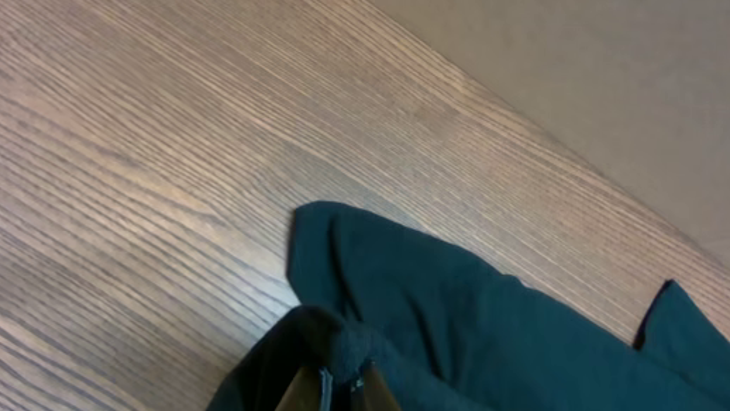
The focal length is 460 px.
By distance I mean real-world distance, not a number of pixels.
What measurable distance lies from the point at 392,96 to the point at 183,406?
0.291 meters

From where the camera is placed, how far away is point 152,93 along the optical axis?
1.088 ft

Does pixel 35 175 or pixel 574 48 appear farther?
pixel 574 48

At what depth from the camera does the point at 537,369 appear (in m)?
0.341

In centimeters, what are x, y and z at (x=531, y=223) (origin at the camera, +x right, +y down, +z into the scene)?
(14.8, 1.6, 41.4)

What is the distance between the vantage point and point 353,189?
36.3 cm

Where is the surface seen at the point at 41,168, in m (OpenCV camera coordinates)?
(-0.212, -0.025, 0.288)

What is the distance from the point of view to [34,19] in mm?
319

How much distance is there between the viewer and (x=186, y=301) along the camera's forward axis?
0.293 m

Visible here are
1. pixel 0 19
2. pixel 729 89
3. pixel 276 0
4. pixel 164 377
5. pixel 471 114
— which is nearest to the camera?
pixel 164 377

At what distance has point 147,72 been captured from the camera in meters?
0.335

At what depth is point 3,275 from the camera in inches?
10.29

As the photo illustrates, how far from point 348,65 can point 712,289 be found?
418 mm

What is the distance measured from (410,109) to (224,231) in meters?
0.196

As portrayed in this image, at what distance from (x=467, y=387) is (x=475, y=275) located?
0.081 metres

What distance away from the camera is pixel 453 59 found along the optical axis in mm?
438

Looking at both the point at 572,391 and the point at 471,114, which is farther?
the point at 471,114

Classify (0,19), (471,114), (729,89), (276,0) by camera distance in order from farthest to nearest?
(471,114), (276,0), (729,89), (0,19)

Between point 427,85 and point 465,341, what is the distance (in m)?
0.230

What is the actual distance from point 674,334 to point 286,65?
412mm

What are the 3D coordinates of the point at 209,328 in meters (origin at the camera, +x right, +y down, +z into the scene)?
(-0.102, 0.081, 0.292)

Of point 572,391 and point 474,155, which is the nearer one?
point 572,391

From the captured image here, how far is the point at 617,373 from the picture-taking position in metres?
0.361
